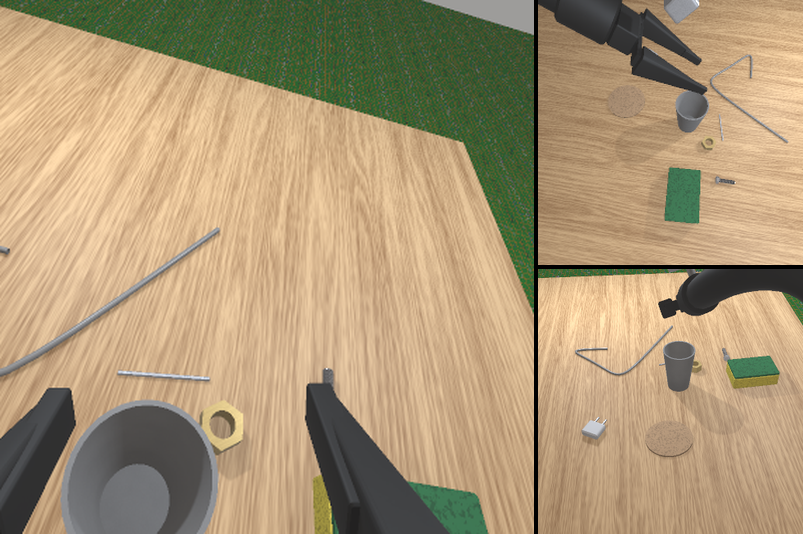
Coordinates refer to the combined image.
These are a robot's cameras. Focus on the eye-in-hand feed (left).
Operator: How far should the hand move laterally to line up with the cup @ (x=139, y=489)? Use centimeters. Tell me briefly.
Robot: It's 4.8 cm left.
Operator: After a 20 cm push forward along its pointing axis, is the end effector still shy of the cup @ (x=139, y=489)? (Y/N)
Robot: N
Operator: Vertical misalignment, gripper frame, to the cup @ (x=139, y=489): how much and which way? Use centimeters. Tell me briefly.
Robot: Just 16.6 cm down.
